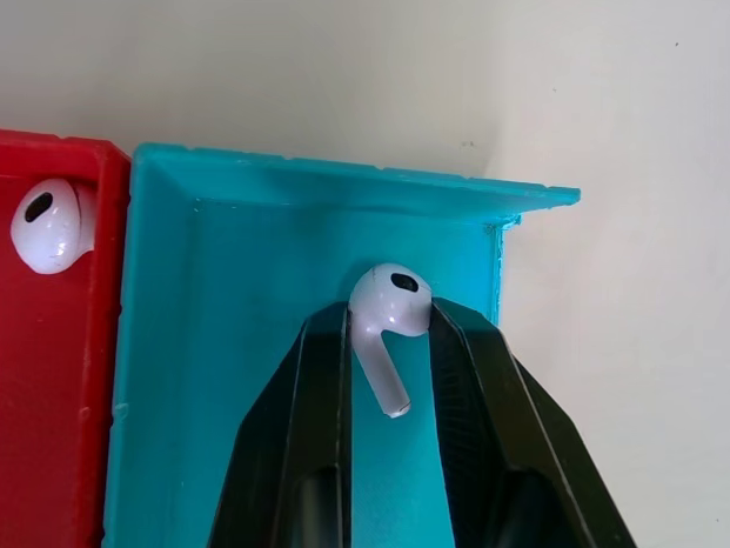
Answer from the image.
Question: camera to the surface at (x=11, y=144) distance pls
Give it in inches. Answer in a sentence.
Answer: The surface at (x=11, y=144) sits 3in from the camera.

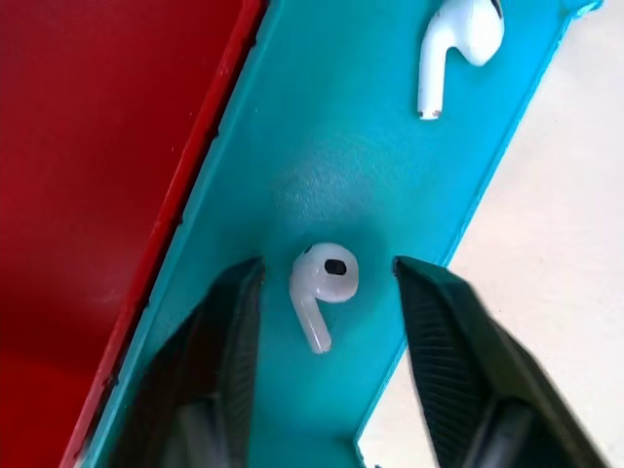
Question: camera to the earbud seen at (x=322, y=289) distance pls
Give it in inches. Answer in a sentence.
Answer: The earbud seen at (x=322, y=289) sits 4in from the camera.

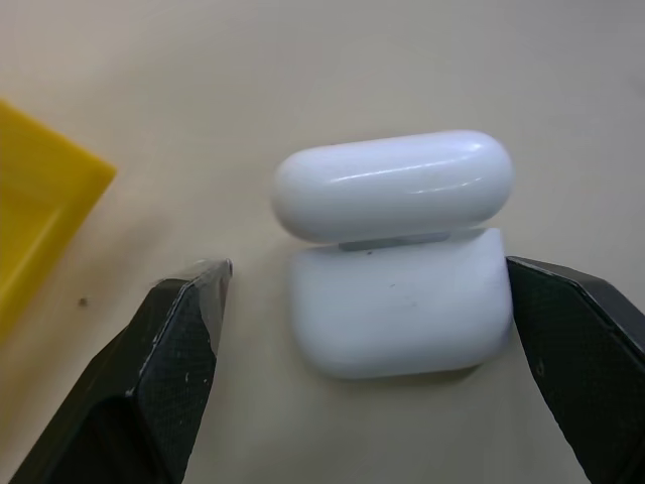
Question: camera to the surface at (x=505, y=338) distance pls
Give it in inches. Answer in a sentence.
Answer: The surface at (x=505, y=338) sits 3in from the camera.

